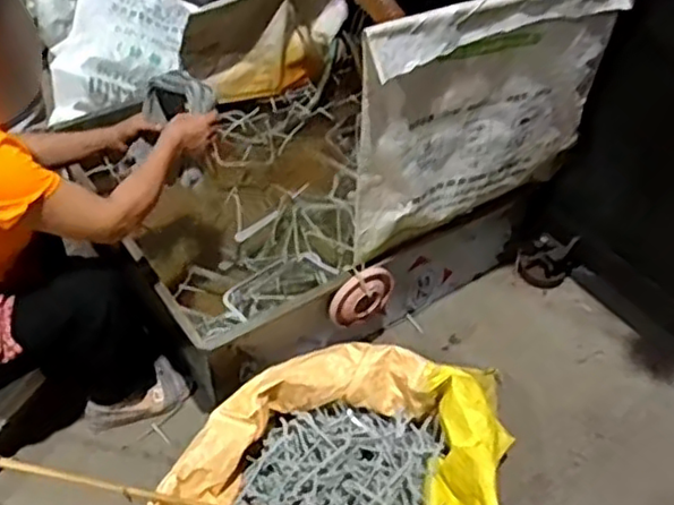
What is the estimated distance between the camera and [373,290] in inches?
64.61

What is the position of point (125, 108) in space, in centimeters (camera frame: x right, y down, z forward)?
(-69.6, -47.6, 246.5)

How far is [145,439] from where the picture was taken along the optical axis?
1632 mm

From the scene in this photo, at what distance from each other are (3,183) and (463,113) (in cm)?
84.9

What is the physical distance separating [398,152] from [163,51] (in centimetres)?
143.2

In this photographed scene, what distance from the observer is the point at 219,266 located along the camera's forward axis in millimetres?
1927

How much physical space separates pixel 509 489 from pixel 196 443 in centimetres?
68.2

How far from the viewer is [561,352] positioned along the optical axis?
185.3 cm

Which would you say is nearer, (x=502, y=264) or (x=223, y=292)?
(x=223, y=292)

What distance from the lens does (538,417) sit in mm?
1691

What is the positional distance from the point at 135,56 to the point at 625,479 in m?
1.960

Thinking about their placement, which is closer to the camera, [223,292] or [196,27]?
[223,292]

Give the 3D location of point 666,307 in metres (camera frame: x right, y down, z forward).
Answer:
(0.828, 0.138, 1.808)

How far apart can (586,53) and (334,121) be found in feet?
2.961

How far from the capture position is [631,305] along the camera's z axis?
1.898 m

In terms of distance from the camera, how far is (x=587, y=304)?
1.976m

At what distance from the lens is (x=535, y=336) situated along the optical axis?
188.3 cm

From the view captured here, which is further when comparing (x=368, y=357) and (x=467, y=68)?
(x=368, y=357)

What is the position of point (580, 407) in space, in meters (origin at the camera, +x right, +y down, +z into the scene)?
(0.575, 0.365, 1.704)

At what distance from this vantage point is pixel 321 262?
1849 mm

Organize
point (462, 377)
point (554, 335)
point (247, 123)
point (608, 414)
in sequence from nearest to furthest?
1. point (462, 377)
2. point (608, 414)
3. point (554, 335)
4. point (247, 123)

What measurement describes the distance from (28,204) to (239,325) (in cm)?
56.4

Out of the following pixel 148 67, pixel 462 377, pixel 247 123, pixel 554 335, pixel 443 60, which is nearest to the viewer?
pixel 443 60
